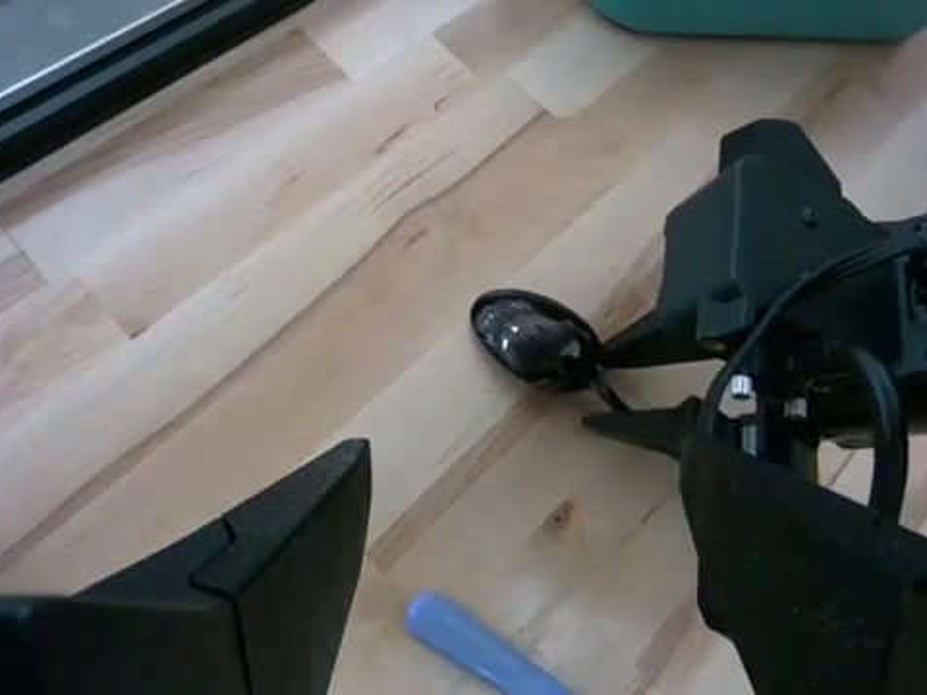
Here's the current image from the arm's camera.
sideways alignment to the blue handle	left: 22 mm
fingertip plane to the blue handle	94 mm
